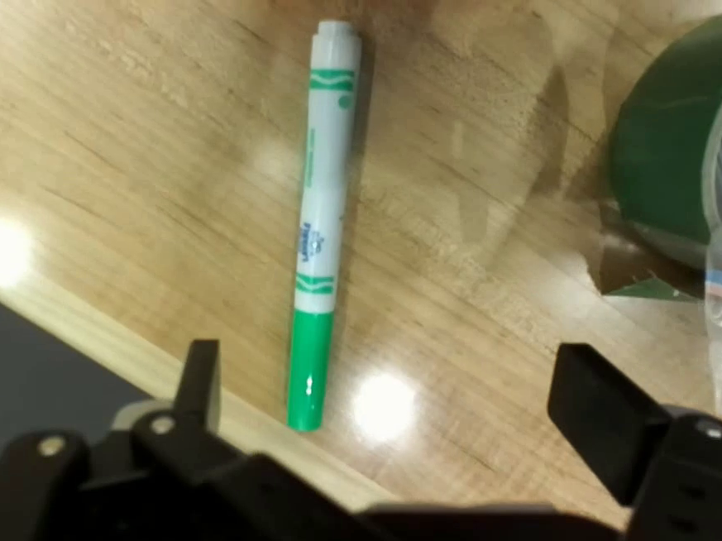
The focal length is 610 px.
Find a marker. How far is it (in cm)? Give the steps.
Position in the image: (322, 231)
Endpoints: (299, 224), (343, 228)
Size in pixels = √((343 - 299)² + (228 - 224)²) = 44 px
True size ≈ 1.5 cm
Distance from the camera = focal length × true size / size in pixels = 610 × 1.5 / 44 = 20.8 cm
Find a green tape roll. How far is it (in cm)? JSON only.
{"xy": [662, 157], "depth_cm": 16.9}
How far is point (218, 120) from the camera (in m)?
0.209
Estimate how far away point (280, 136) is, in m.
0.209
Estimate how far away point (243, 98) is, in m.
0.206
